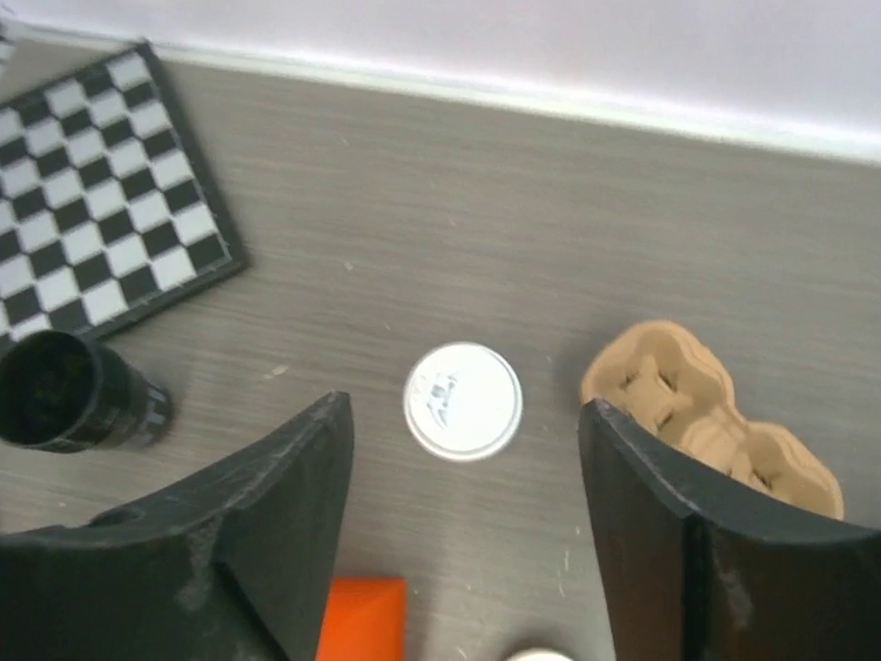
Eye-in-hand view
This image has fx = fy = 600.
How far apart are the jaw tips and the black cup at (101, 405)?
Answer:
39.5 cm.
